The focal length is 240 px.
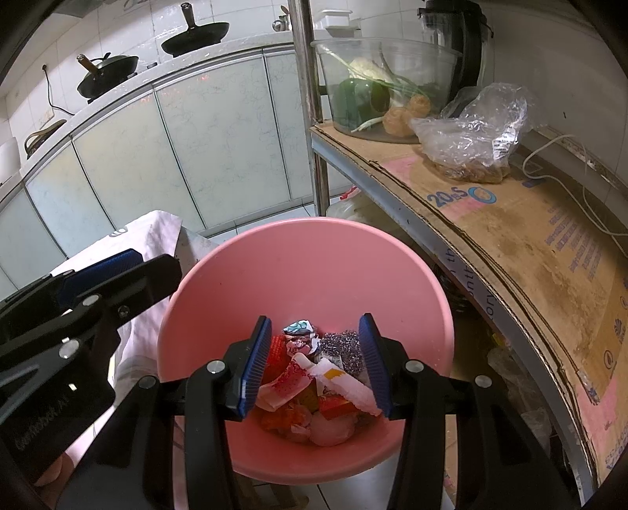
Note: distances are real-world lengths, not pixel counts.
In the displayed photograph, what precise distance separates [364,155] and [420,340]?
21.9cm

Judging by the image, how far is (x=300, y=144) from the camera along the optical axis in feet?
2.892

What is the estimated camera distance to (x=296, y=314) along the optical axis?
0.306 meters

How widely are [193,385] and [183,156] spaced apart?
0.912m

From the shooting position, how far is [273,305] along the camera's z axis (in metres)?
0.282

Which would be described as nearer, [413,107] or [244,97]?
[413,107]

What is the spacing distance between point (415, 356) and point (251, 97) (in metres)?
0.882

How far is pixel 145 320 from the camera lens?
0.185 m

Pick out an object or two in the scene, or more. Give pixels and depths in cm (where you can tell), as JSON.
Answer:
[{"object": "pink plastic bin", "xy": [306, 267], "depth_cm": 26.0}, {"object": "clear plastic bag", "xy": [471, 130]}]

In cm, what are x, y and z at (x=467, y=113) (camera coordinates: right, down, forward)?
(16.4, -15.7, 18.4)

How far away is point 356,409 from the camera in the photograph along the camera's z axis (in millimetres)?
238

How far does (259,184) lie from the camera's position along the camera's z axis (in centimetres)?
94.3

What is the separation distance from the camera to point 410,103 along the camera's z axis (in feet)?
0.852

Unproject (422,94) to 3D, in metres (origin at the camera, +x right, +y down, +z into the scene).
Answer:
(0.149, -0.227, 0.251)

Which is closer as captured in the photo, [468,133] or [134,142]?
[468,133]

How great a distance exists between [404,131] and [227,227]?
89.1 cm

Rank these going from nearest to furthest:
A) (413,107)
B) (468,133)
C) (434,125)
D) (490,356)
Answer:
(468,133), (434,125), (413,107), (490,356)

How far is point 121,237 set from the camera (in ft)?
0.870
